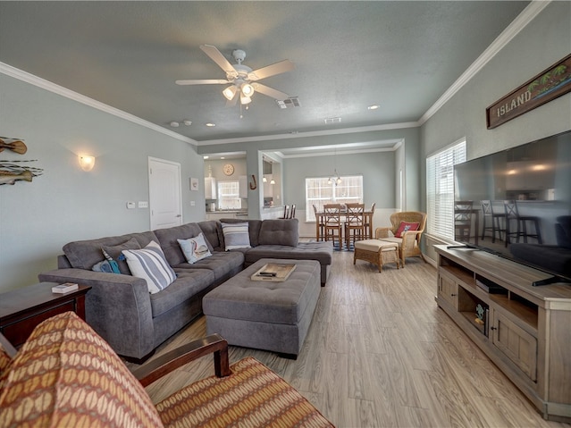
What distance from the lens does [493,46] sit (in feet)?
8.08

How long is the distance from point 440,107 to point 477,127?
1.25 m

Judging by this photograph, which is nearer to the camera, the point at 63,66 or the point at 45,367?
the point at 45,367

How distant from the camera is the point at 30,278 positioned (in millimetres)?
2933

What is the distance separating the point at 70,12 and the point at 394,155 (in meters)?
7.36

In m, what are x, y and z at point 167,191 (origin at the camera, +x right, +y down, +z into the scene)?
(-2.44, -0.46, 5.16)

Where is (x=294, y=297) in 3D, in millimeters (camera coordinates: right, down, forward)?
(70, 639, 1918)

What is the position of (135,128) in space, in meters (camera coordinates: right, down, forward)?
(-2.66, -1.52, 4.43)

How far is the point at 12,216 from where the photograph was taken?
2740mm

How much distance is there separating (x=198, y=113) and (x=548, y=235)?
4524 millimetres

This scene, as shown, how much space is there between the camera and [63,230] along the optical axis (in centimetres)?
326

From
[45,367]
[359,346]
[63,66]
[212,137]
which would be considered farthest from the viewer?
[212,137]

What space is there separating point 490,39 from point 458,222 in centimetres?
178

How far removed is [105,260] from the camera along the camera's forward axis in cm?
217

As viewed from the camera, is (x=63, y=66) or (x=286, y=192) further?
(x=286, y=192)

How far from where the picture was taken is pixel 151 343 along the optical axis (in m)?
1.91

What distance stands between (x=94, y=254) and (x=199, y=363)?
1319mm

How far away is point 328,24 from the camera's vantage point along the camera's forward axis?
2.17 m

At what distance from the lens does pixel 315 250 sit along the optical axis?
3604mm

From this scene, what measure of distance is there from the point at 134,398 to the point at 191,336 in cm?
185

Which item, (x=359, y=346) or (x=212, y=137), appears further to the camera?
(x=212, y=137)

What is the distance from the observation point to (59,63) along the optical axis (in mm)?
2689

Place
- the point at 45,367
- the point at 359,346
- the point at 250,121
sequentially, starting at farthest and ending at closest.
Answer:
1. the point at 250,121
2. the point at 359,346
3. the point at 45,367
